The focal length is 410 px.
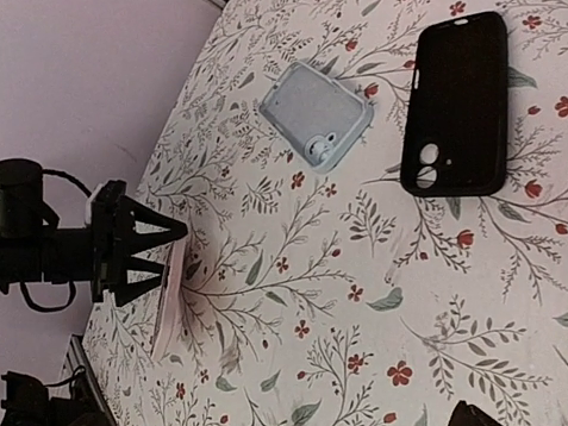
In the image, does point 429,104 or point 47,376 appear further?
point 47,376

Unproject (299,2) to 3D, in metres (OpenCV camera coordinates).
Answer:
(0.022, -0.279, 0.492)

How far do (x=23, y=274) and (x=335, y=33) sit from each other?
40.9cm

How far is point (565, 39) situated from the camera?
217 millimetres

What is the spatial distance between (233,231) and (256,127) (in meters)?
0.123

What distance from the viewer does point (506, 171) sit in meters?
0.228

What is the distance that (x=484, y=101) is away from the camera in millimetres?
248

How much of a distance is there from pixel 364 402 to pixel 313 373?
5.1 centimetres

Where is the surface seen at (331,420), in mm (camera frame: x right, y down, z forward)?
(34, 144, 256)

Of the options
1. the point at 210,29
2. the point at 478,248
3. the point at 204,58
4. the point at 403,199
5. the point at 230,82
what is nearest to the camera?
the point at 478,248

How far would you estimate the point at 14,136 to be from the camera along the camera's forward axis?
1.892ft

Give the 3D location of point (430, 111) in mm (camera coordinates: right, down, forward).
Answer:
(108, -75, 280)

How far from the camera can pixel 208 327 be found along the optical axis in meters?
0.392

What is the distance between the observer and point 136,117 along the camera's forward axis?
70.6cm

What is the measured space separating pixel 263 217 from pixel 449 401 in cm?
24.1

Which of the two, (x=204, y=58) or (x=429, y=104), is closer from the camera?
(x=429, y=104)

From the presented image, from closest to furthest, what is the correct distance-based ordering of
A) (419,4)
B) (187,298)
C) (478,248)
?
(478,248), (419,4), (187,298)

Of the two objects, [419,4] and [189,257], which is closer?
[419,4]

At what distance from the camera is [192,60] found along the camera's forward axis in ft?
2.438

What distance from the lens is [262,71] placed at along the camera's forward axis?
491 mm

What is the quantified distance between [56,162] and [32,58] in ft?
0.620

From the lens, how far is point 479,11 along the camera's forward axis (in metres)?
0.278

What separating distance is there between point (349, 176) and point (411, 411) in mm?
185
